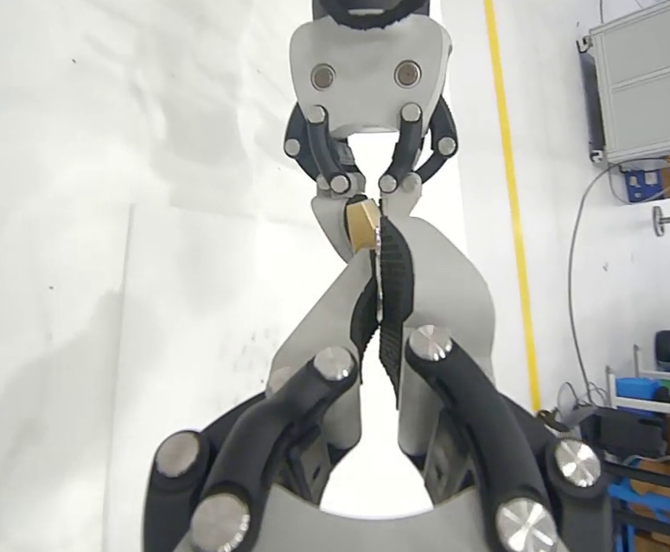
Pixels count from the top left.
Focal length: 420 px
distance from camera to the key located at [379, 303]: 11.4 centimeters
far object the lock located at [362, 224] vs the surface at [551, 172]: the surface at [551, 172]
the surface at [501, 452]/the surface at [419, 508] closer to camera: the surface at [501, 452]
the surface at [493, 139] distance from lens: 191.9 centimeters
the surface at [21, 265] camera depth: 25.4 centimeters
